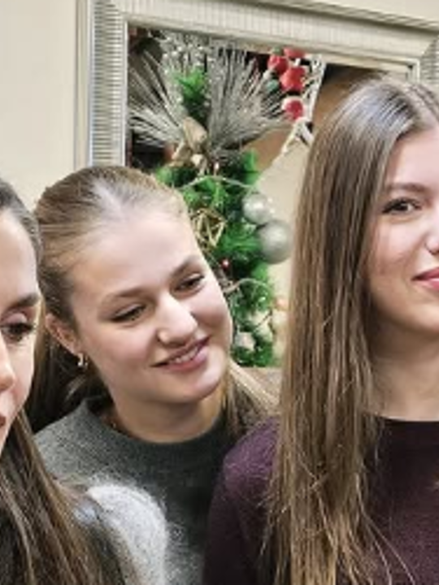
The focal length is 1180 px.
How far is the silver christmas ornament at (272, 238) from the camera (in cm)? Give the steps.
Endpoints: (274, 218), (274, 264)
Physical span ~ 8.7 cm
Span in the image = 264 - 218 = 46 px
Distance from the camera = focal length * physical span / span in the image = 1180 * 8.7 / 46 = 223.2 cm
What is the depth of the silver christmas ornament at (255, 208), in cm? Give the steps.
Endpoints: (257, 191), (257, 225)
Physical span ~ 6.5 cm
Span in the image = 225 - 191 = 34 px
Distance from the camera = focal length * physical span / span in the image = 1180 * 6.5 / 34 = 225.6 cm
